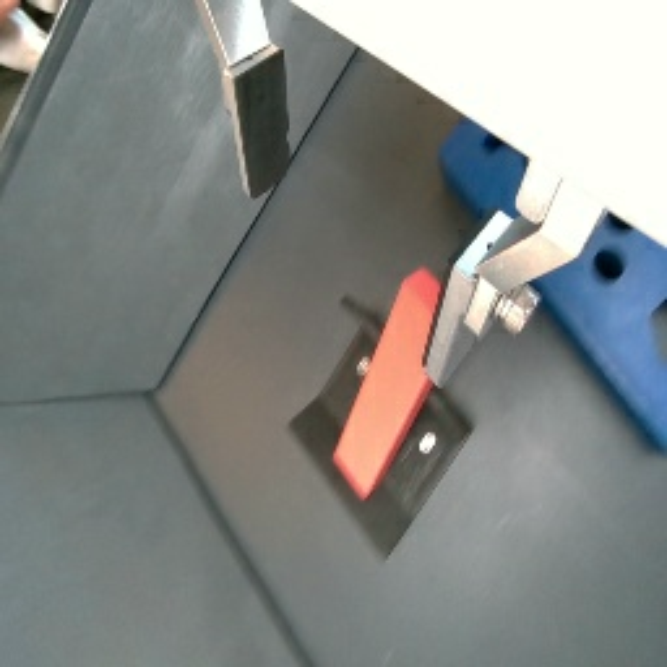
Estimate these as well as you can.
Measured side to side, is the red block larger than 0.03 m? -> yep
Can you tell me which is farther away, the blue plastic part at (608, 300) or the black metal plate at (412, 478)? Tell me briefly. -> That's the black metal plate.
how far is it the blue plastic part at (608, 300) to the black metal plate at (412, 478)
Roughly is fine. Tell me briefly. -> 0.18 m
